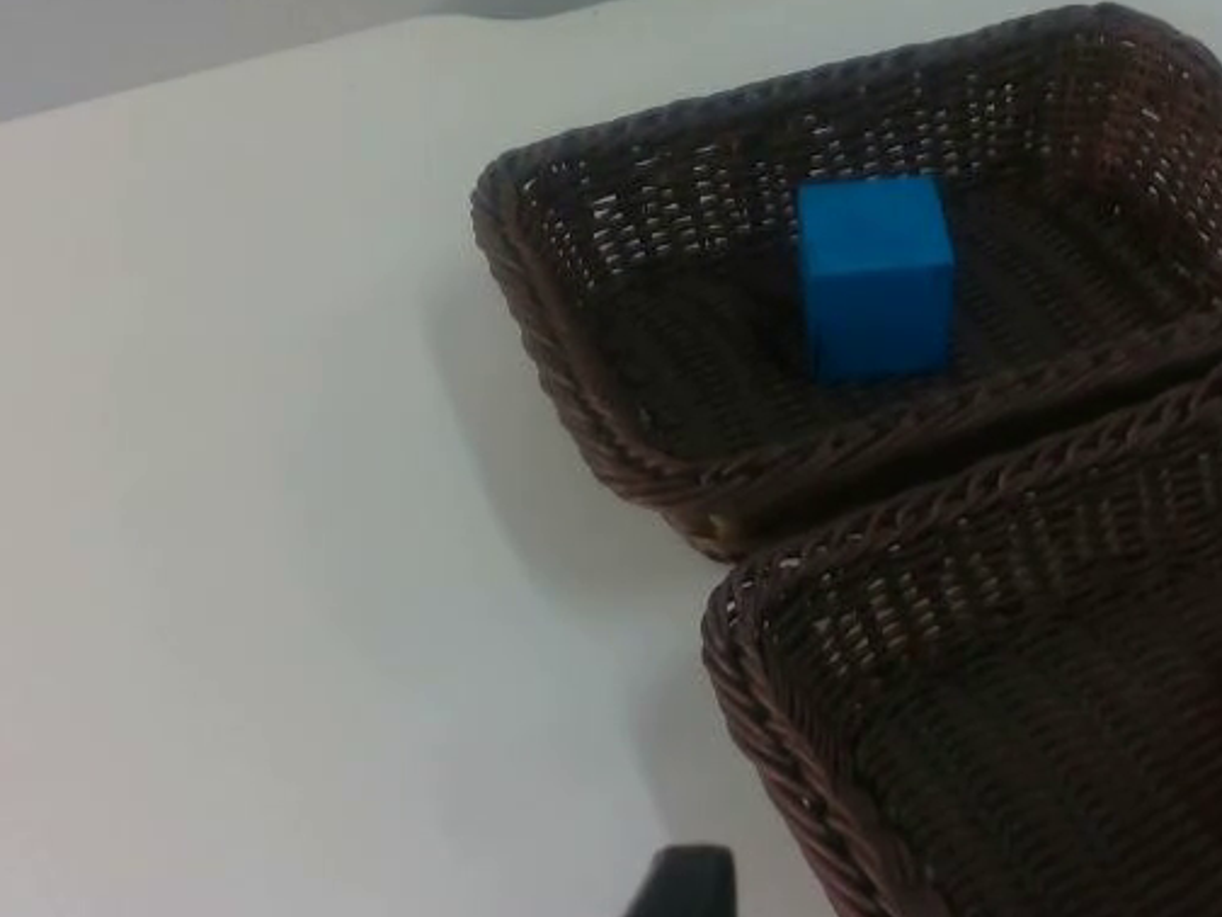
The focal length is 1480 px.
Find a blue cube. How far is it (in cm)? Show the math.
Pixel: (878, 268)
Opposite edges: (871, 179), (885, 375)
Span in the image = √((885 − 871)² + (375 − 179)²) = 196 px
Physical span ≈ 6.9 cm
Distance = focal length × physical span ÷ span in the image = 1480 × 6.9 ÷ 196 = 52.1 cm
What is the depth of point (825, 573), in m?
0.433
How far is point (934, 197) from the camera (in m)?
0.525
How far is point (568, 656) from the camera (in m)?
0.482
